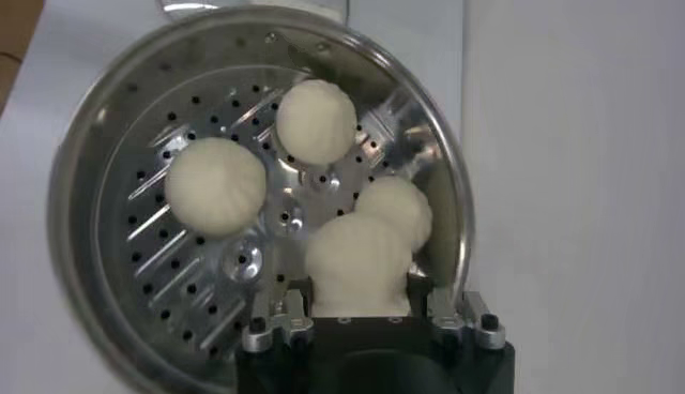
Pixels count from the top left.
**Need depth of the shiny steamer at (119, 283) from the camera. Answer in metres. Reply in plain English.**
The camera's distance to the shiny steamer at (119, 283) comes out to 0.25 m.

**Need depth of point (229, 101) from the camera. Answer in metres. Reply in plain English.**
The camera sees point (229, 101) at a depth of 0.32 m.

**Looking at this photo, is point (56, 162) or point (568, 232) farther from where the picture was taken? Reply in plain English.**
As for point (56, 162) and point (568, 232), the farther away is point (568, 232).

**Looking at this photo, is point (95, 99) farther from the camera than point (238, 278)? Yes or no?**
No

